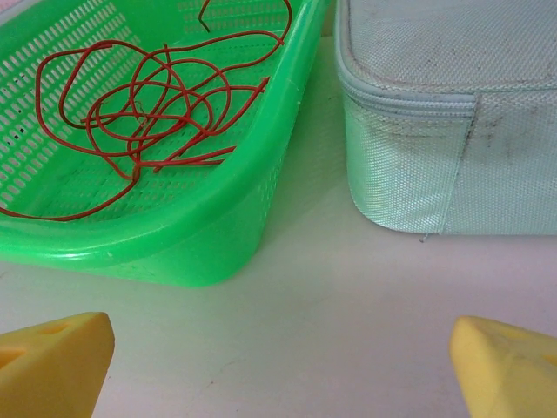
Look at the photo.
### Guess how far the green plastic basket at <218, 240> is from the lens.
15.1 cm

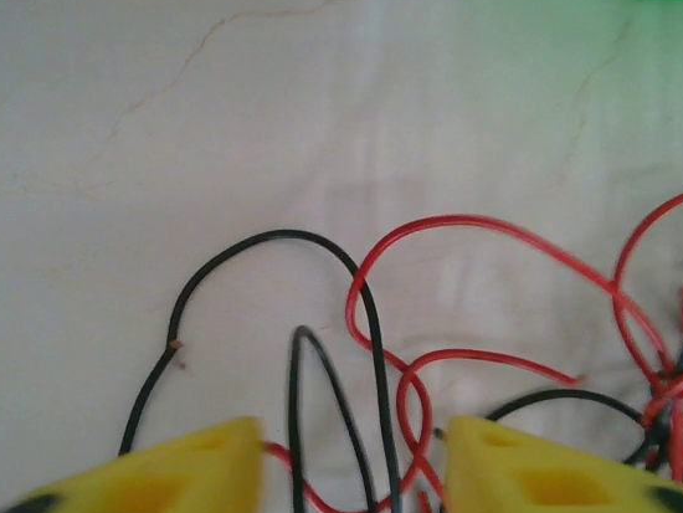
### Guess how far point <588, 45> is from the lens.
22.1 cm

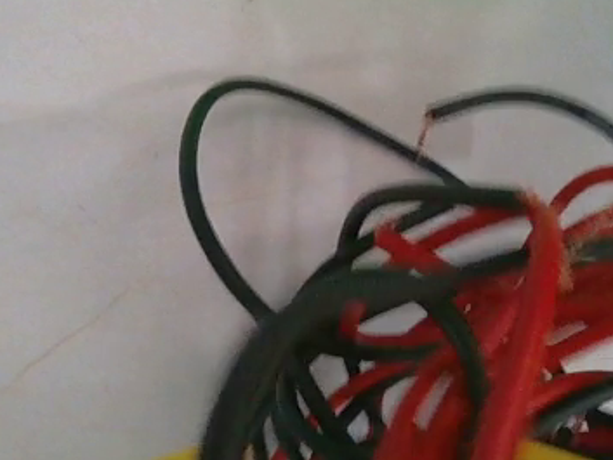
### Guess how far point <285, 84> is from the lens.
17.5 cm

